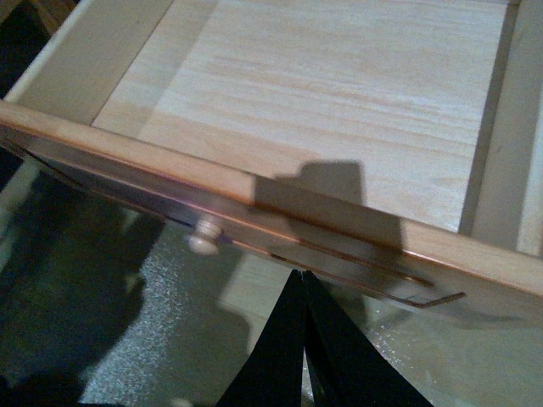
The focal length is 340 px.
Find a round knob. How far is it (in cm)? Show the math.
Location: (202, 241)
Opposite edges: (190, 235), (217, 239)
Span in the image = sqrt((217 - 190)^2 + (239 - 235)^2) = 27 px
Actual span ≈ 1.8 cm
Depth = focal length * actual span / span in the image = 340 * 1.8 / 27 = 22.7 cm
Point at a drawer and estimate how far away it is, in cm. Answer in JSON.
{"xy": [355, 143], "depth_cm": 27.0}
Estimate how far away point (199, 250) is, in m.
0.220
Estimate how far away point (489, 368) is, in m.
0.525
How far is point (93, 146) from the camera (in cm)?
17.6
